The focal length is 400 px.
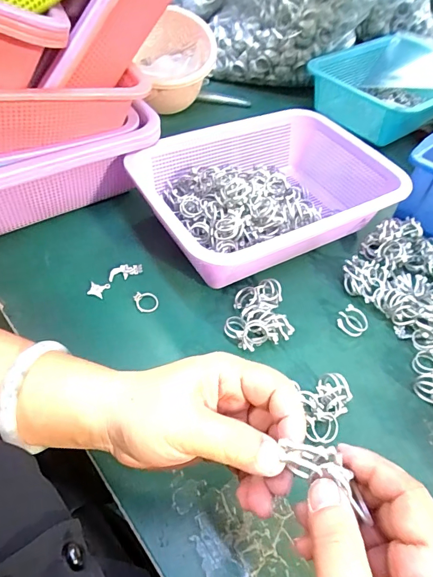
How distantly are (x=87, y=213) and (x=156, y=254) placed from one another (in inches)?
4.31

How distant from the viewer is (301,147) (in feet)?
1.704

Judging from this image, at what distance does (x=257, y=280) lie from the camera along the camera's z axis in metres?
0.400

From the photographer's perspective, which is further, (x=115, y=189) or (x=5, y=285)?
(x=115, y=189)

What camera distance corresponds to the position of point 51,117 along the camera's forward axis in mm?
365

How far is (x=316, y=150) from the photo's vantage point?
50.7 cm

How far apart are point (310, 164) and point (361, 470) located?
41.4 cm

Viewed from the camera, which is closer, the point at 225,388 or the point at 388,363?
the point at 225,388

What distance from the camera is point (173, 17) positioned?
1.883 feet

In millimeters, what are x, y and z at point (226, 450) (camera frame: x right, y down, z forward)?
(5, 81, 197)

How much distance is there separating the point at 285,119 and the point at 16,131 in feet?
1.016

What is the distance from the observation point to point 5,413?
22.2 centimetres

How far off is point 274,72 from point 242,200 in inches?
15.55

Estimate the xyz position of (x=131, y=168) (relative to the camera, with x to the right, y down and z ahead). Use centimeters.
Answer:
(-9.0, -12.7, 41.8)

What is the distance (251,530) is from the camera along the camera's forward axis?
0.875 ft

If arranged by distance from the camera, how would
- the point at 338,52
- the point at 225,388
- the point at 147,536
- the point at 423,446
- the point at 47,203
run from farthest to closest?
the point at 338,52 > the point at 47,203 > the point at 423,446 > the point at 147,536 > the point at 225,388

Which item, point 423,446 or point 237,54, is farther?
point 237,54

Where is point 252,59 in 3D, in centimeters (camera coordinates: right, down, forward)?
(6.0, -38.3, 66.1)

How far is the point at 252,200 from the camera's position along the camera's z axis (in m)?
0.399

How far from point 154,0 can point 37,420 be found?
1.265 feet

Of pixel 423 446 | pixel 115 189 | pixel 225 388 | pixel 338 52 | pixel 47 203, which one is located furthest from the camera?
pixel 338 52

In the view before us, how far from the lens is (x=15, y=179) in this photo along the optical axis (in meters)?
0.356

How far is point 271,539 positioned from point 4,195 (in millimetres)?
358
